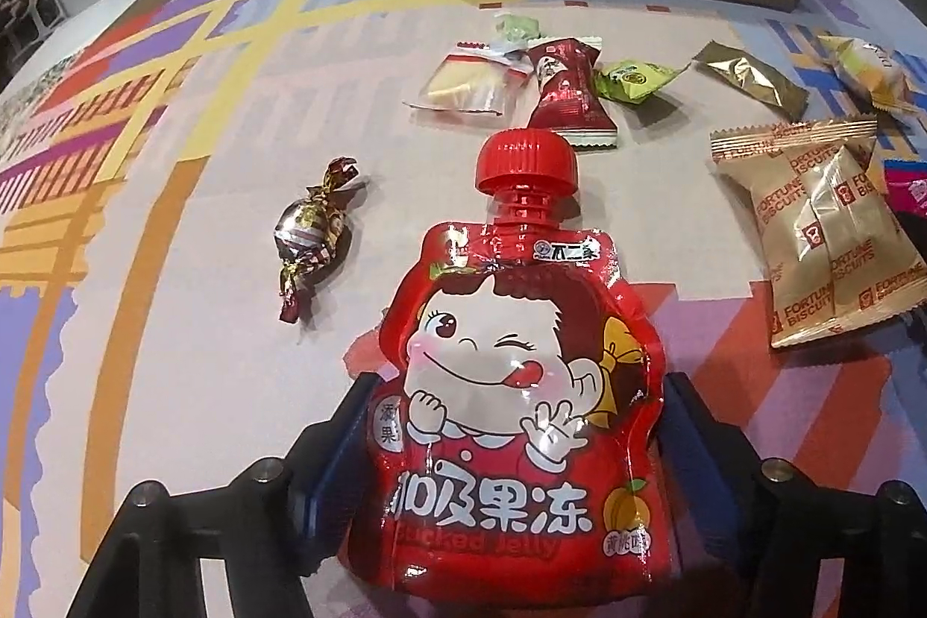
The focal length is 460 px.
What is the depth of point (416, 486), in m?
0.090
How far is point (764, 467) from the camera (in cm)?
7.3
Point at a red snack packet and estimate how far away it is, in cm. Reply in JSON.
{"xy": [516, 490], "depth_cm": 9.1}
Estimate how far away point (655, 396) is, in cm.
11.3
